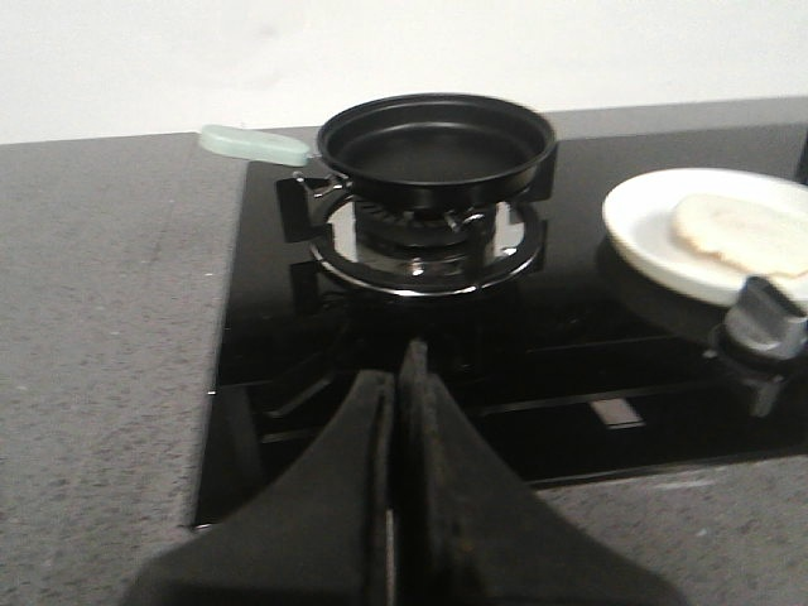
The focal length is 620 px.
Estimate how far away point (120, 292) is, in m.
0.436
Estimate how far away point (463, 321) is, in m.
0.393
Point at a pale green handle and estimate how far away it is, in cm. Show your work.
Position in the image: (253, 144)
Edge pixels: (198, 137), (312, 155)
Apparent size = √((312 − 198)² + (155 − 137)²) = 115 px
Real size ≈ 6.7 cm
Distance from the camera = focal length × real size / apparent size = 620 × 6.7 / 115 = 36.1 cm
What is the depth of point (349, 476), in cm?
7.9
